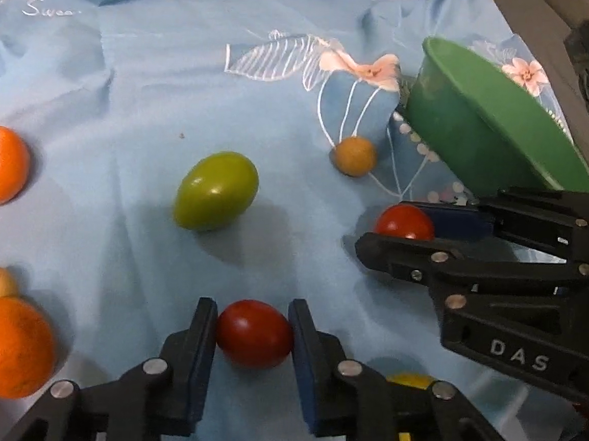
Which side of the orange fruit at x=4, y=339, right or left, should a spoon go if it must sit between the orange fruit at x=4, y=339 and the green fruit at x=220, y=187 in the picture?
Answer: right
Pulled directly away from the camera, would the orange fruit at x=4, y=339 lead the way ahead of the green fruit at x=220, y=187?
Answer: no
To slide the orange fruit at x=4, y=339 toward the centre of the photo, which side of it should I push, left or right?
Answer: left
